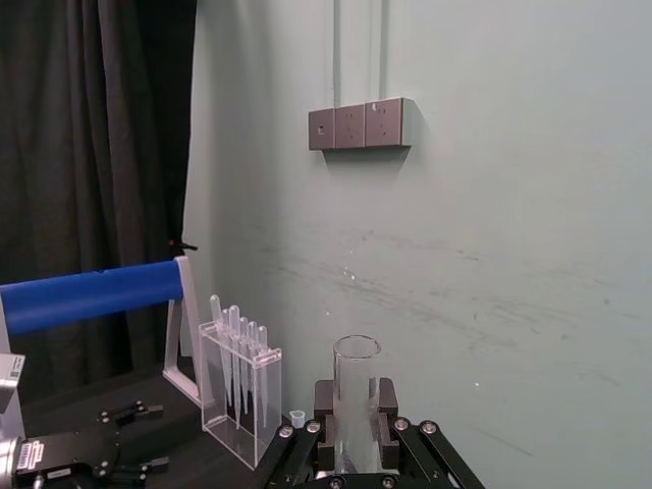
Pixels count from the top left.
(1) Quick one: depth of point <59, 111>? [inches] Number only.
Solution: 41.1
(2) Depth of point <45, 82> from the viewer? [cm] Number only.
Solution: 104.8
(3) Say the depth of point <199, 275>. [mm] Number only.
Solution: 1534
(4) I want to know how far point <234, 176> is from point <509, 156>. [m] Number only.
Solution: 0.864
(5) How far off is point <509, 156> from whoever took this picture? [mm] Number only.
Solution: 641
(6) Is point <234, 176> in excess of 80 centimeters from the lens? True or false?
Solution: true
